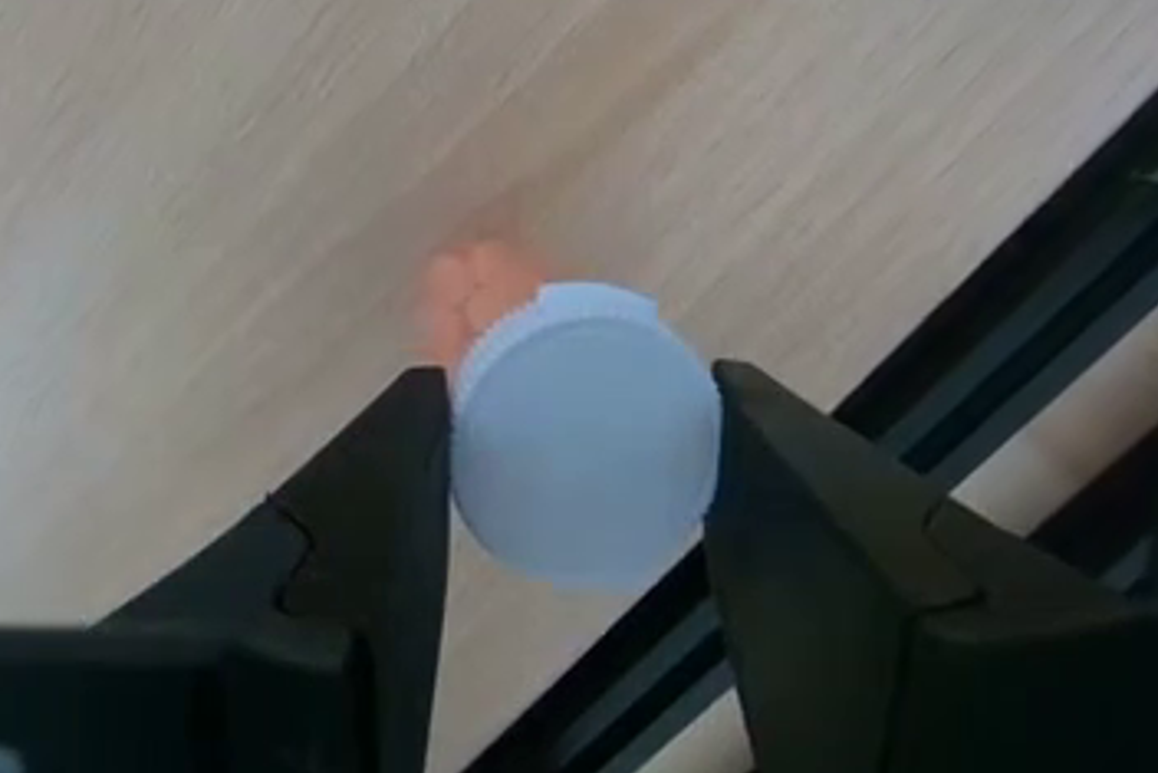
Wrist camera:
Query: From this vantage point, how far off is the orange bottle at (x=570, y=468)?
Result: 9.9 centimetres
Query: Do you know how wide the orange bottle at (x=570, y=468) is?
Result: 2.4 centimetres
